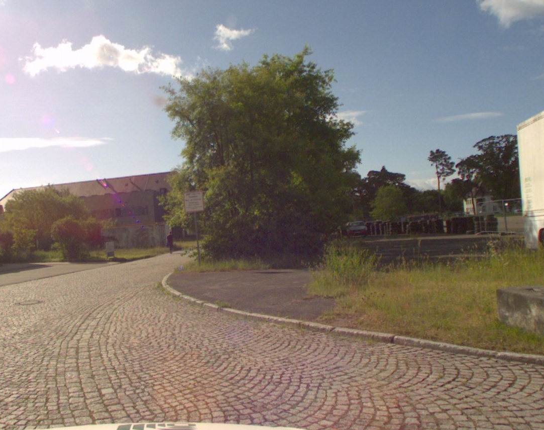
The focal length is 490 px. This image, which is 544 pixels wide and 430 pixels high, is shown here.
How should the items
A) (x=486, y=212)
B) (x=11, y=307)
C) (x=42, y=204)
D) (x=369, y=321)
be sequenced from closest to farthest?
(x=369, y=321) < (x=11, y=307) < (x=486, y=212) < (x=42, y=204)

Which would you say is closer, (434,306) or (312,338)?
(312,338)

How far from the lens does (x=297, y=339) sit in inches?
265

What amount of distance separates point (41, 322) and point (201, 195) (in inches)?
408

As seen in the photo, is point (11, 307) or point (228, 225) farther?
point (228, 225)

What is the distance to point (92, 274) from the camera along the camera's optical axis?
65.2ft

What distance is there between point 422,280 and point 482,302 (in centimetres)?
271

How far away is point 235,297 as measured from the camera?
10.4 meters

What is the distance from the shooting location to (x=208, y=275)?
1553cm

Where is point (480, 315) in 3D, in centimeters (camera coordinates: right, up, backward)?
(240, -123, -675)

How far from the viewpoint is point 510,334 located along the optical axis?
20.7 feet

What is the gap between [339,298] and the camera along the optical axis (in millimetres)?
9119

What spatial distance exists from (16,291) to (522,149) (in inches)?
591

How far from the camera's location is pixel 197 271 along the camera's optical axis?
17.6 metres

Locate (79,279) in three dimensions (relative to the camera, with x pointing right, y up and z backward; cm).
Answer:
(-741, -242, -1742)

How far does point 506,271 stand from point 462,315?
464 centimetres

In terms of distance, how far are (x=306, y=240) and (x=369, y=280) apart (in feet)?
25.9

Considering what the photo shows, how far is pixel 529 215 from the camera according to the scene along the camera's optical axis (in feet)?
48.9

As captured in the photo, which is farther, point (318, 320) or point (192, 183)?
point (192, 183)

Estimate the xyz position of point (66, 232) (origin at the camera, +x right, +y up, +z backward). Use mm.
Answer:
(-13961, -1106, -30682)

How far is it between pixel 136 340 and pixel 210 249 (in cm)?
1335

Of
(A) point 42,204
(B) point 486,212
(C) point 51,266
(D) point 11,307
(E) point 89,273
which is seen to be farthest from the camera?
(A) point 42,204

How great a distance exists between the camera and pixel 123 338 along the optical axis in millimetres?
7015
